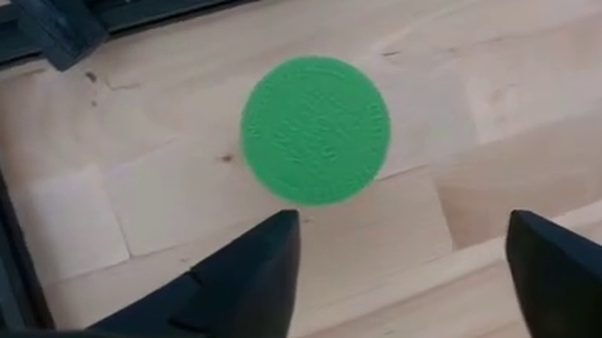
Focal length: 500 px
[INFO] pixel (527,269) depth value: 9 cm
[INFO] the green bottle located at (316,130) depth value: 15 cm
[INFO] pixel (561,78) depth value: 24 cm
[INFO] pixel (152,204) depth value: 24 cm
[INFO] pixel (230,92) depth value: 24 cm
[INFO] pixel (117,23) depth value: 22 cm
